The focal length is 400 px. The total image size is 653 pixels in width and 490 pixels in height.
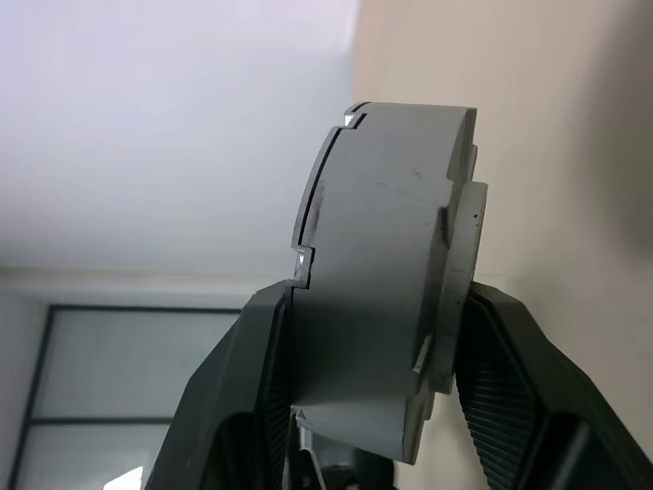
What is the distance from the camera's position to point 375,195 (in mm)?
79

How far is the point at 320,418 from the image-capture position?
0.086 metres

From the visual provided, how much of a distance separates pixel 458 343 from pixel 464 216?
0.025m

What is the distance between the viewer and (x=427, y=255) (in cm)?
7.3

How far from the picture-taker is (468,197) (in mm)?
85

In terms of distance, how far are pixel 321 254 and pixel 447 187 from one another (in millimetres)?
27

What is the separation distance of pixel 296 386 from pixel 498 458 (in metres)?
0.040

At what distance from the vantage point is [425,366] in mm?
77

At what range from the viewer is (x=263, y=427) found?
0.060m

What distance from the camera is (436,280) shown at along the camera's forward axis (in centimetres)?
7.5

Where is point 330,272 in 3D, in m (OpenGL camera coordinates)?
(0.002, -0.005, -0.078)

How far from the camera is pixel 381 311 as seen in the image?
0.244 ft

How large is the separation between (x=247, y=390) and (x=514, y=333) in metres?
0.045

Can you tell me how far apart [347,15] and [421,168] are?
73.9 centimetres

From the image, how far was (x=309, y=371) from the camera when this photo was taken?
8.2 cm

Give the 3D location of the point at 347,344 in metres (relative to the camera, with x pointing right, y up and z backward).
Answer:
(0.005, -0.019, -0.078)

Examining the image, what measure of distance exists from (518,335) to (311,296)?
0.037 metres

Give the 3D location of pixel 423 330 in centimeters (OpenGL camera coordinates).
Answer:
(1.9, -1.6, -7.4)
